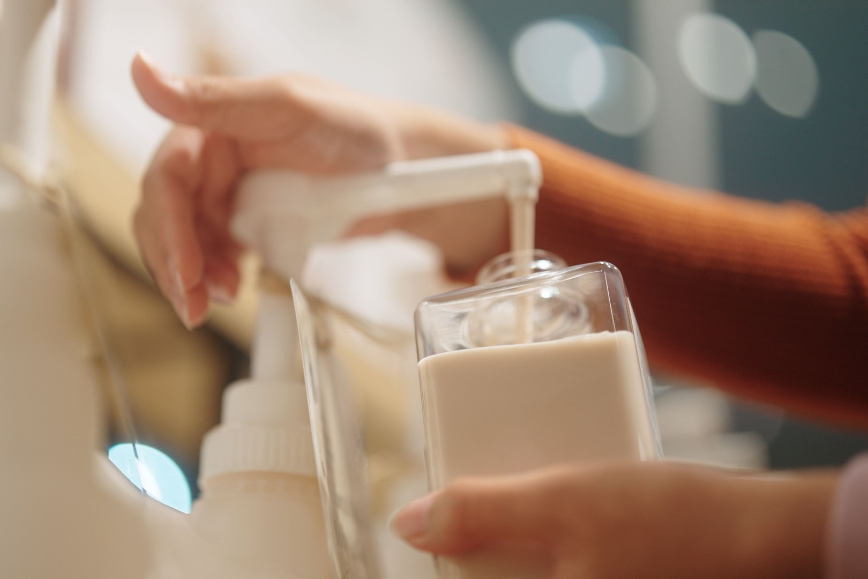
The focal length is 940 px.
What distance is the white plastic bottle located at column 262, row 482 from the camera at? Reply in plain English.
Its depth is about 281 mm.
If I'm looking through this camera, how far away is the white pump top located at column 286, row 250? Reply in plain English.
Roughly 368 mm.
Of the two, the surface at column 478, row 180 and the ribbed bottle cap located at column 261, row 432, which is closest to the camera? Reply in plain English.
The ribbed bottle cap located at column 261, row 432 sits closer.
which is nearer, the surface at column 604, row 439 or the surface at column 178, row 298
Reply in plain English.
It's the surface at column 604, row 439.
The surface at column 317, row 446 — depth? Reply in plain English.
Close to 286 mm.
